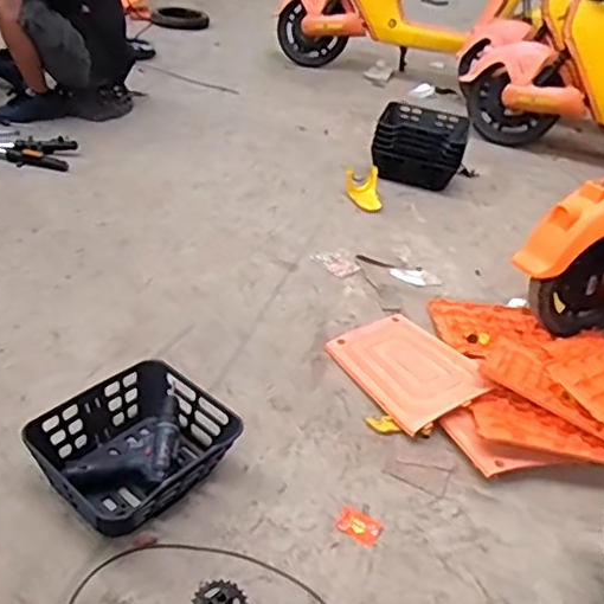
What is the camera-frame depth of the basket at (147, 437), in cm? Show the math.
Opposite edges: (57, 493), (207, 392)
Physical size across the line of sight ≈ 32.7 cm
Apparent size = √((207 − 57)² + (493 − 392)²) = 181 px
Focal length ≈ 670 px
Depth = focal length × physical size ÷ apparent size = 670 × 32.7 ÷ 181 = 121.0 cm
